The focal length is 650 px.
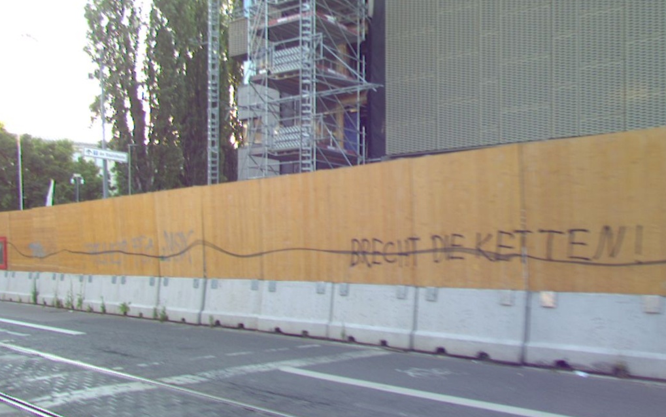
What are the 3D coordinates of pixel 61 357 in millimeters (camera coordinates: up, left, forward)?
(-2193, 4095, 10133)

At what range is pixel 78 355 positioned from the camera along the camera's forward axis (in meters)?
10.1

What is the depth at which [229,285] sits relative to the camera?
45.9 feet

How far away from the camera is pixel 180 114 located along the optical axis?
51.7 meters

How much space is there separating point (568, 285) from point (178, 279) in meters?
9.67

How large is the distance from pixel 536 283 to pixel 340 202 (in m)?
4.05

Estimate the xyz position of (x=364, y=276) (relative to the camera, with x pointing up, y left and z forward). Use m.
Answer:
(-1.14, -0.56, 11.20)

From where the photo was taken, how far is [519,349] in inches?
343

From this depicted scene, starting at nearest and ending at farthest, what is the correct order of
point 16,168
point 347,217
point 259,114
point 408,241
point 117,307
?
point 408,241
point 347,217
point 117,307
point 259,114
point 16,168

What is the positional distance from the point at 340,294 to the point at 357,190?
1.83 meters

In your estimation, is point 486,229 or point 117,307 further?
point 117,307

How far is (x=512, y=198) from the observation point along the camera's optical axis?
8993 mm

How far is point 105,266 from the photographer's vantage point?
18.0 metres

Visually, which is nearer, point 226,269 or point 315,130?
point 226,269

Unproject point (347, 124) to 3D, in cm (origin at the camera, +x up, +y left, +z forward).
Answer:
(366, -70, 2981)

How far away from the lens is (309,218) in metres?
12.2

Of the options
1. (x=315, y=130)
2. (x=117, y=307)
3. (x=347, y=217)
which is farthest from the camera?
(x=315, y=130)

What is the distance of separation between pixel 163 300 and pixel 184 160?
40.9 metres

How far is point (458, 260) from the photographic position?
9.69 meters

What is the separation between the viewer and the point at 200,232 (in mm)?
14691

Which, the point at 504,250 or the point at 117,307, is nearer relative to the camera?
the point at 504,250

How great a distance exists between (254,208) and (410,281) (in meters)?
4.28

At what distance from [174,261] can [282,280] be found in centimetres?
383
